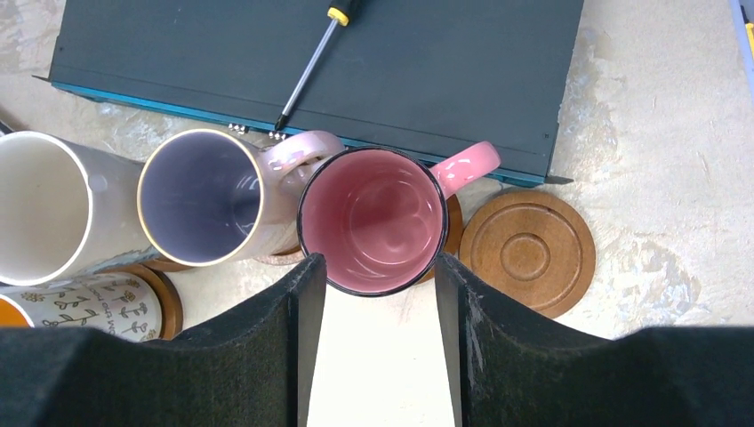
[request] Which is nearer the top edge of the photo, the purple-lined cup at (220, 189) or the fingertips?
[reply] the purple-lined cup at (220, 189)
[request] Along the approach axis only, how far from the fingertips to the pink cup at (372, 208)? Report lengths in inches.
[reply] 5.2 inches
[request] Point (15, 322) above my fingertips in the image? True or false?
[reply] false
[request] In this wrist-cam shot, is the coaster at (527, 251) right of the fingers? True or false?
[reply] true
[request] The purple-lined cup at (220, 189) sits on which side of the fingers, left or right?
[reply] left
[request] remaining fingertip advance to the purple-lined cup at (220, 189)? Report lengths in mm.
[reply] 130 millimetres
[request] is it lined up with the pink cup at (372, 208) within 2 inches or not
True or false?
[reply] false
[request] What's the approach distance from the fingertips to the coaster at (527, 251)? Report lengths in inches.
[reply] 3.9 inches
